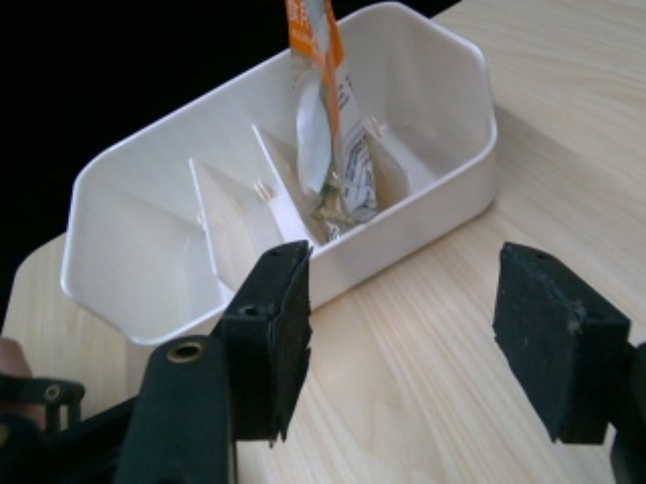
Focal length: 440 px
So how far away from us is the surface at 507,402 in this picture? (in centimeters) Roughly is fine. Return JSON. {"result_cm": 19}
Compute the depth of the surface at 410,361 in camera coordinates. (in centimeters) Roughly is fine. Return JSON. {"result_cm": 22}
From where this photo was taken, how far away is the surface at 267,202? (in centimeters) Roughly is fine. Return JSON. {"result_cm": 35}
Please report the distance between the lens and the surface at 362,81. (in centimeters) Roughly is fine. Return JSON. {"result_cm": 32}
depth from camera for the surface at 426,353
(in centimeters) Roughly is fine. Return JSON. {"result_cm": 22}
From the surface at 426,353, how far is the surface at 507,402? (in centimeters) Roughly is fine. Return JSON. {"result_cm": 4}
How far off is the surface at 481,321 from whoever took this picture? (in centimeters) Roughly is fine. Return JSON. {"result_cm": 22}
